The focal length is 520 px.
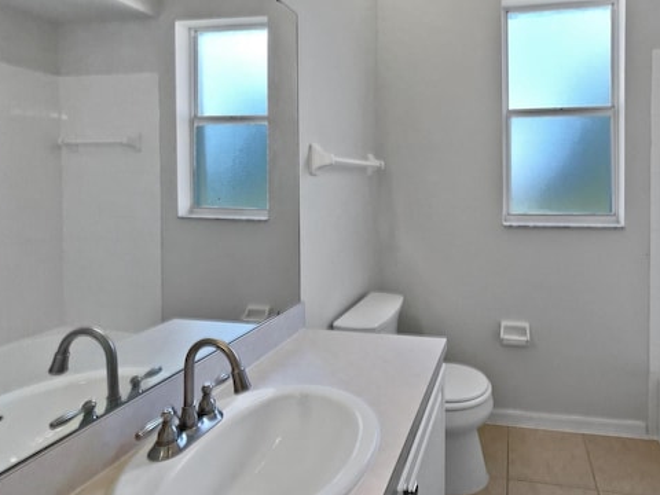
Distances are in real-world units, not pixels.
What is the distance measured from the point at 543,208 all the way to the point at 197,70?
211 cm

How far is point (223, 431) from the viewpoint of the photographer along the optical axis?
1.08m

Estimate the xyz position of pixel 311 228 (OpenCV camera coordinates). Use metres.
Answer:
(-0.07, -0.07, 1.96)

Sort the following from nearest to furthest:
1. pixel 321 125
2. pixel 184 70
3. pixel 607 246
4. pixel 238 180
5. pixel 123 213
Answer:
pixel 123 213
pixel 184 70
pixel 238 180
pixel 321 125
pixel 607 246

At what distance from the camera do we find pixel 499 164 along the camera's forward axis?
2740 mm

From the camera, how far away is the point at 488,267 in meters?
2.79

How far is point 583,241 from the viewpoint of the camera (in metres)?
2.64

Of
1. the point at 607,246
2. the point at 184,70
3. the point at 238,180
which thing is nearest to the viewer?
the point at 184,70

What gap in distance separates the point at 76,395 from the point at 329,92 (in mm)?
1591

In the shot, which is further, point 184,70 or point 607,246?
point 607,246

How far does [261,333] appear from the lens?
157 cm

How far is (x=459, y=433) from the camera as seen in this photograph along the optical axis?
2167 mm

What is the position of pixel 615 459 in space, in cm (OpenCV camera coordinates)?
(137, 102, 241)

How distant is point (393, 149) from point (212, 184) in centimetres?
172

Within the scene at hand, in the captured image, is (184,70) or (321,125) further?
(321,125)

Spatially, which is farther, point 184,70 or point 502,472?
point 502,472

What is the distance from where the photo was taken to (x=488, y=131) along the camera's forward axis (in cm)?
275

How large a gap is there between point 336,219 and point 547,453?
1.57 metres

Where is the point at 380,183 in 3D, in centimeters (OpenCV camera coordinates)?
(29, -37, 295)

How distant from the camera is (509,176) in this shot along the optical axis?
279 centimetres

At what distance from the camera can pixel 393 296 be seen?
275 centimetres

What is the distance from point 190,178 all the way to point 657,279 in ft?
7.82

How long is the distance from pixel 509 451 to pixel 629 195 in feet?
4.65
